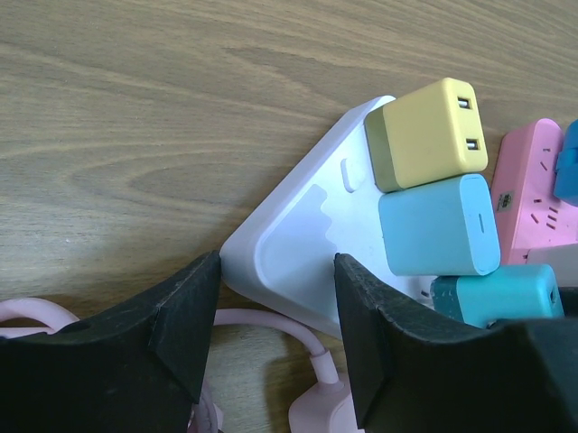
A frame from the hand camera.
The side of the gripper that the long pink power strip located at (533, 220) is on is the right.
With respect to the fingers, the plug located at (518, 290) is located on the right.
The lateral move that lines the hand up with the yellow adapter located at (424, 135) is 6.4 centimetres to the right.
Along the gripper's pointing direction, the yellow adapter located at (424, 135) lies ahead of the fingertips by 4.3 centimetres.
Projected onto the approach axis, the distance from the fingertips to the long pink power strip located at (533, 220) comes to 6.7 centimetres.
